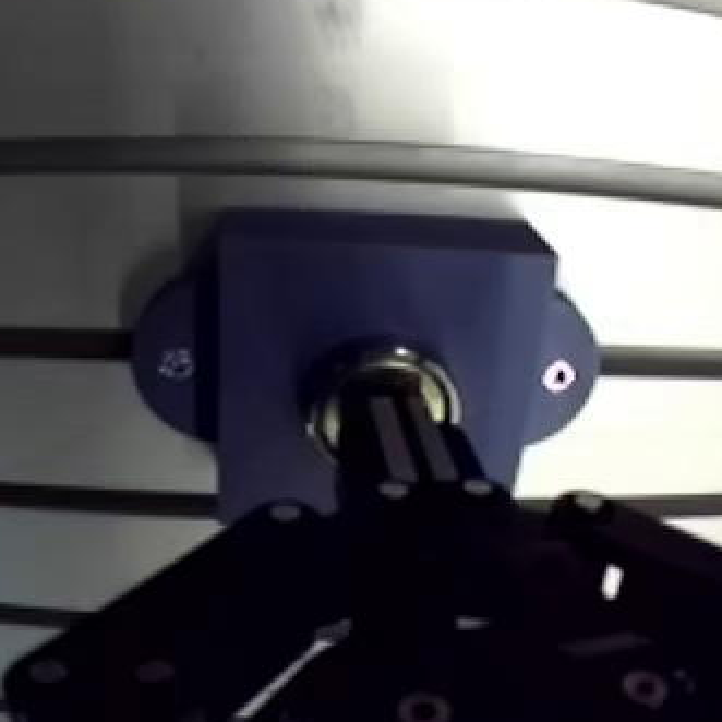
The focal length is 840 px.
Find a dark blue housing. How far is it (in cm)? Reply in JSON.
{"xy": [267, 315], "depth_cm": 18.3}
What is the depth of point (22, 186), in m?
0.196
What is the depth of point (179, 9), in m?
0.176
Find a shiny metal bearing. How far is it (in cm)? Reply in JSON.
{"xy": [430, 384], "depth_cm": 18.0}
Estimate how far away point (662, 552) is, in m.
0.115
